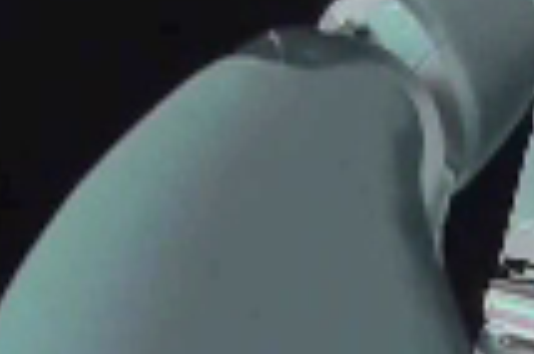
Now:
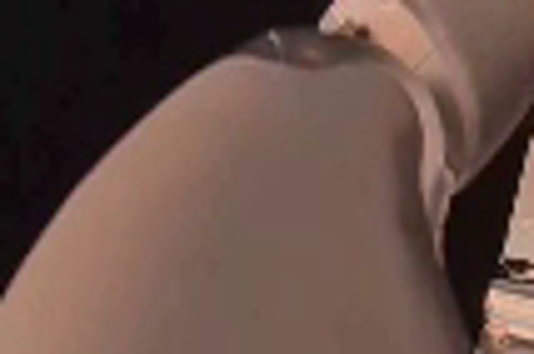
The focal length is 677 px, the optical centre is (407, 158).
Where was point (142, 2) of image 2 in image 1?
[178, 3]
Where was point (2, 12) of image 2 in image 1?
[35, 17]
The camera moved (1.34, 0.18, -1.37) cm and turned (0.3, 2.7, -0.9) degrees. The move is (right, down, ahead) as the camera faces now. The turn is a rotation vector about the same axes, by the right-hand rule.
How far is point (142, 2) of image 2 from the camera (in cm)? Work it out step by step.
Match in image 1: (178, 3)
Lens distortion: too large to triangulate
Depth by eye ≈ 74.6 cm
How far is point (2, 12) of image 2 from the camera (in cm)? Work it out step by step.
Match in image 1: (35, 17)
Lens distortion: too large to triangulate
Depth by eye ≈ 75.9 cm
